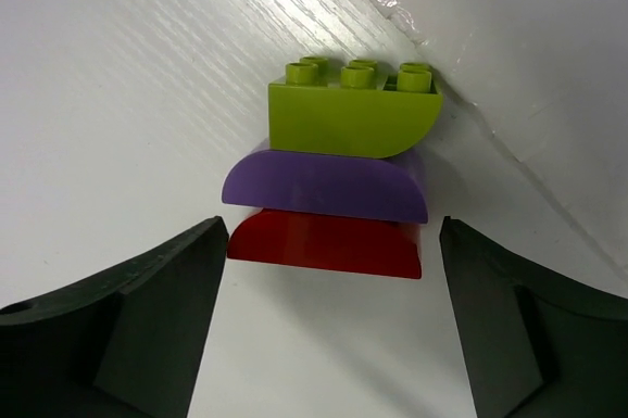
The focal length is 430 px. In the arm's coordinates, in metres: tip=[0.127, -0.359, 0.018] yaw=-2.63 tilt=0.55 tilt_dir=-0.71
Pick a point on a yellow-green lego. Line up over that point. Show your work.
Yellow-green lego: at (355, 111)
Spot straight below the gripper: (332, 230)
Gap right in the image ≈ 0.012 m
Gap up in the image ≈ 0.045 m
Image right, in the arm's axes = (cos(yaw), sin(yaw)) = (cos(-2.63), sin(-2.63)) = (-0.872, -0.490)
Image up, in the arm's axes = (-sin(yaw), cos(yaw)) = (0.490, -0.872)
Move = gap right × image right + gap up × image up = 0.012 × (-0.872, -0.490) + 0.045 × (0.490, -0.872) = (0.012, -0.045) m
Goal = tip + move = (0.127, -0.359) + (0.012, -0.045) = (0.139, -0.404) m
Distance to move = √(0.012² + (-0.045)²) = 0.047 m
Lined up to begin with (within 0.02 m)? 0.047 ≥ 0.02, so no
